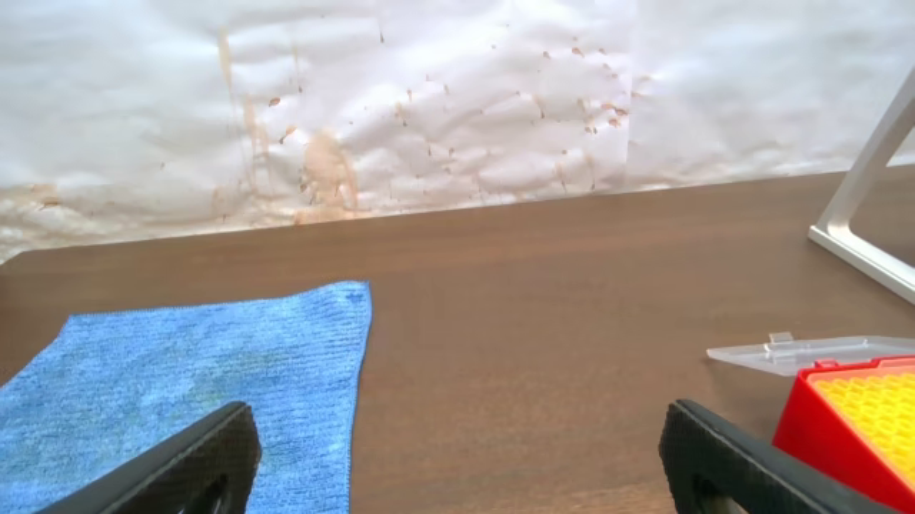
Q: To put the tip box @ <858, 416> dead centre, is aiming the camera a bit more to the left the correct fix?
A: no
B: yes
A: A
Q: Suppose the picture is rotated 270 degrees counterclockwise. Is the tip box @ <858, 416> then in the top or bottom half?
A: bottom
B: top
A: A
